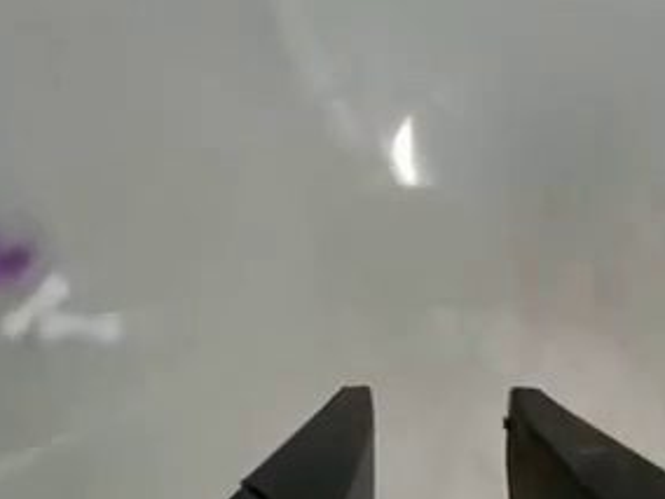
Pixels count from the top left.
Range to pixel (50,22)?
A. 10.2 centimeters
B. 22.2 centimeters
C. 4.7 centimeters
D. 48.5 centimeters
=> B.
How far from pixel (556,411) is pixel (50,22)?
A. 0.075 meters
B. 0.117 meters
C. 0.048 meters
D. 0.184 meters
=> D.
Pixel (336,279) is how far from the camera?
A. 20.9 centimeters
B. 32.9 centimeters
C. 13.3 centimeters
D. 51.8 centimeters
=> A.
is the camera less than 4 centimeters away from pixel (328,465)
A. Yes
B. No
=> B.
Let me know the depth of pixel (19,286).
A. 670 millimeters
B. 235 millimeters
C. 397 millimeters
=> B.
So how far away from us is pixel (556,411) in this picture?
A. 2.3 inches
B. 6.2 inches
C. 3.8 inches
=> C.
